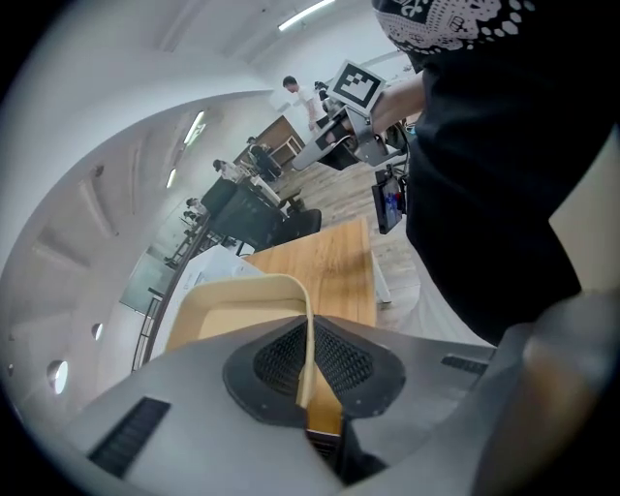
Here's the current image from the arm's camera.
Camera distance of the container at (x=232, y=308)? Approximately 0.158 m
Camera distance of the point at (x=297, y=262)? Approximately 0.529 m
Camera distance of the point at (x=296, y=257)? Approximately 0.547 m
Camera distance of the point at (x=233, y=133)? Approximately 3.808 m
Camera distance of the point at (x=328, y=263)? Approximately 0.446 m
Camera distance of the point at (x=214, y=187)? Approximately 0.997 m
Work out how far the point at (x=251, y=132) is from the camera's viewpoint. Approximately 3.892 m
